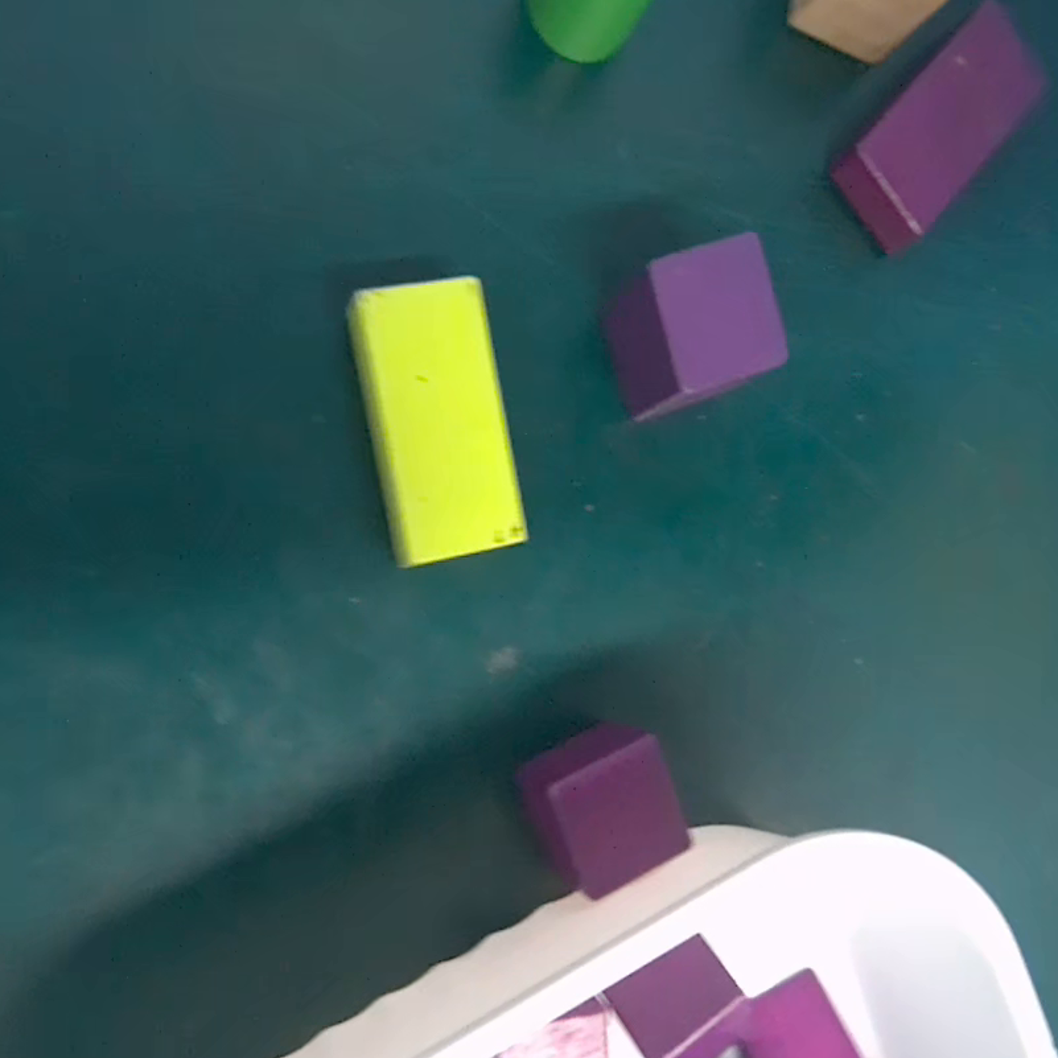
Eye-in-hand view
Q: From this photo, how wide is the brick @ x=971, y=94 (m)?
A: ~0.030 meters
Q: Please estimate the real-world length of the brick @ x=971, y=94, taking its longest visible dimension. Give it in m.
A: ~0.062 meters
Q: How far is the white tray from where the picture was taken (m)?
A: ~0.227 meters
